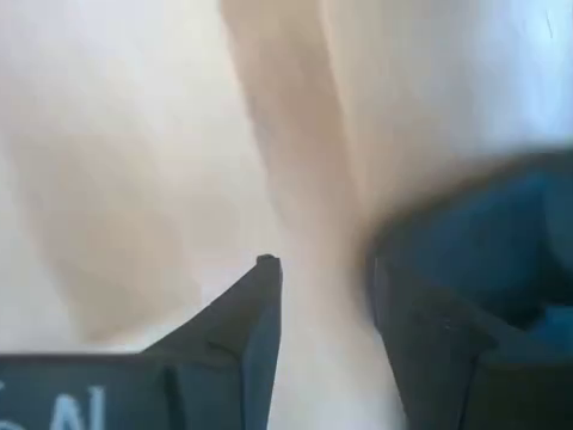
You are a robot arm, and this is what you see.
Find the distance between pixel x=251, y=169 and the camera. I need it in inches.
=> 6.9 in
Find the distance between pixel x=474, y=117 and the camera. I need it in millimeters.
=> 235 mm
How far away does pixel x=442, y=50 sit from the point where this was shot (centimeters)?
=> 21.7 cm
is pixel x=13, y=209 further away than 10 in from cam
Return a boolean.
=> false
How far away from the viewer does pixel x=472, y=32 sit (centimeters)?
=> 22.6 cm
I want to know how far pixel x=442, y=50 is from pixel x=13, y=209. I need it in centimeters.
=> 21.9 cm
